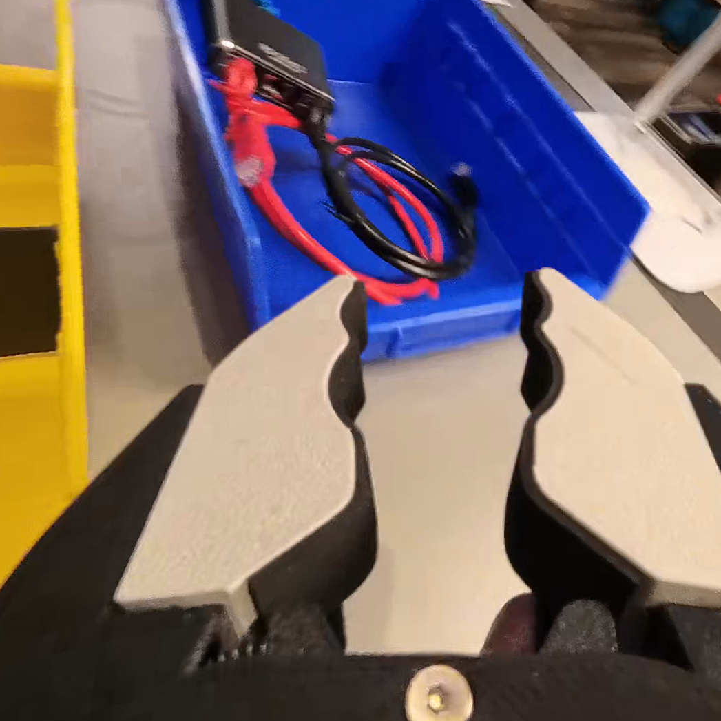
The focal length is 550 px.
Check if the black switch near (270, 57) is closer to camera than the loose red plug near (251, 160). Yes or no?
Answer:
no
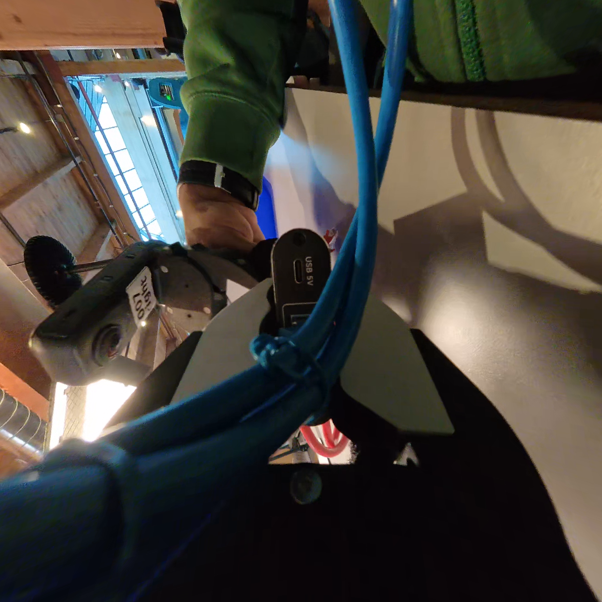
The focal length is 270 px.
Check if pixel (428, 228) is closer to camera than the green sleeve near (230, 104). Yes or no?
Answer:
yes
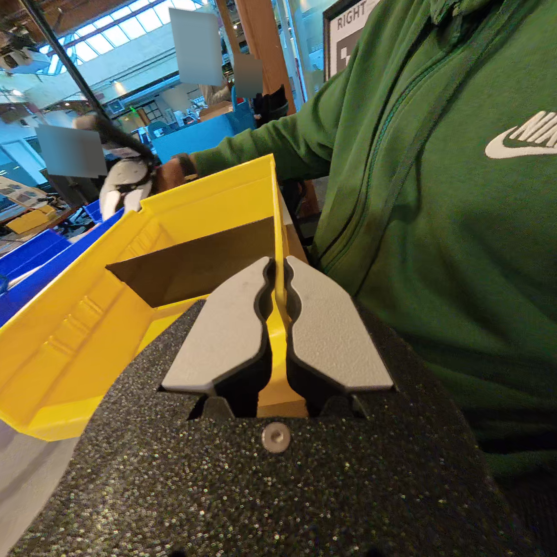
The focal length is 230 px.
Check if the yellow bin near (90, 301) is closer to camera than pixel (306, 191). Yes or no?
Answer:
yes
